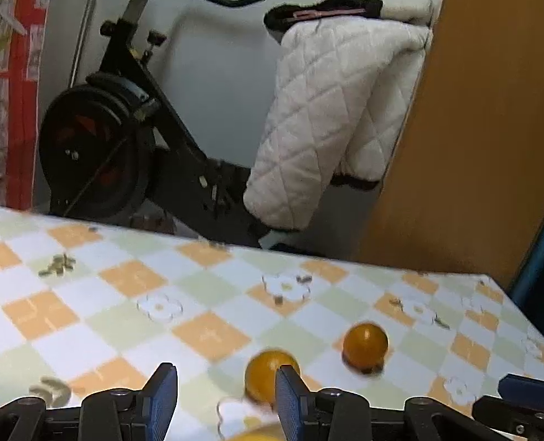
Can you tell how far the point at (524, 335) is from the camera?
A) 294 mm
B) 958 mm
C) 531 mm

C

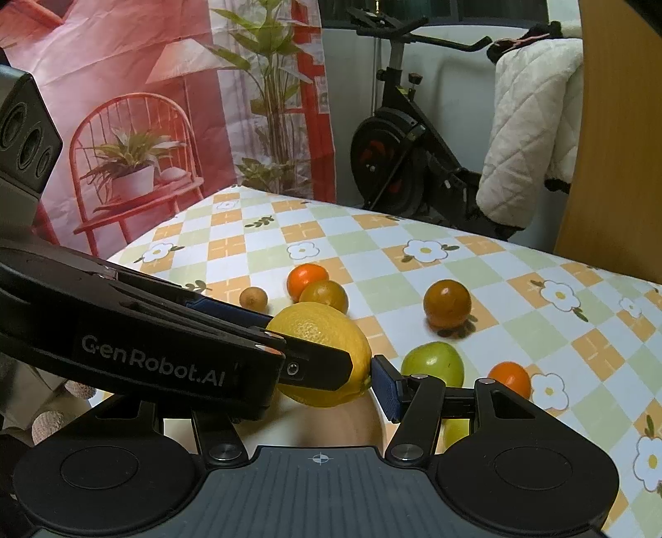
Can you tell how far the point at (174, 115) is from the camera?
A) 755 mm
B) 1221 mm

A

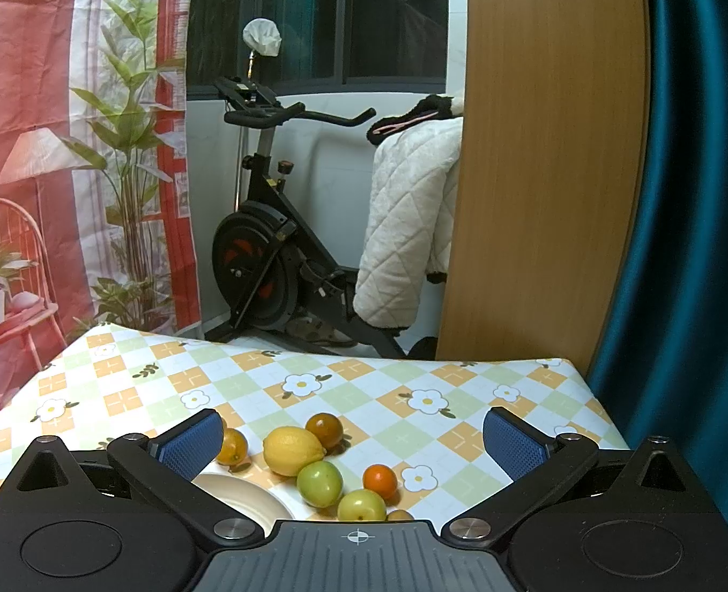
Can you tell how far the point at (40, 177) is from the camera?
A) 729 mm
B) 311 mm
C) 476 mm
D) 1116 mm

A

